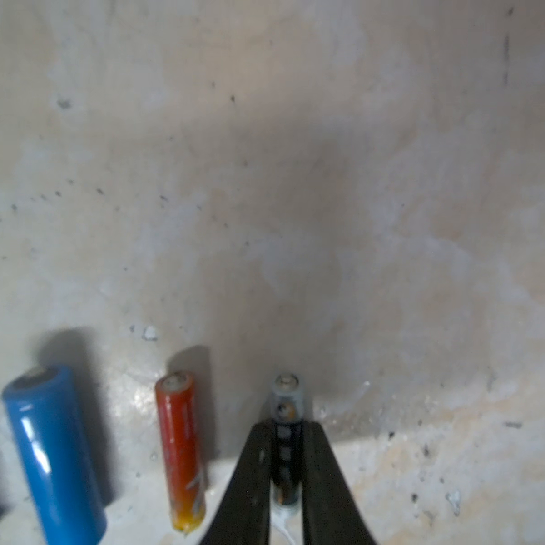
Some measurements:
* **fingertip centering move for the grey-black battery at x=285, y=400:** Right: 0.003 m, up: 0.017 m
